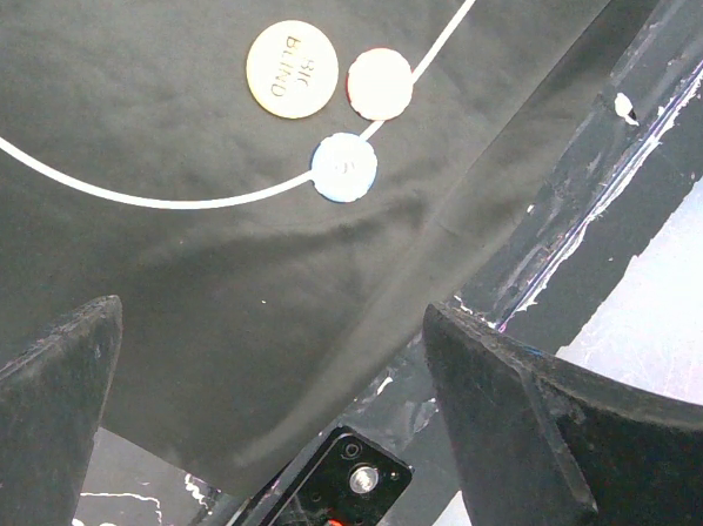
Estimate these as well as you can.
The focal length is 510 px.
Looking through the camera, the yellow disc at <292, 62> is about 275 millimeters away.
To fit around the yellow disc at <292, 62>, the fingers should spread 50 millimeters.
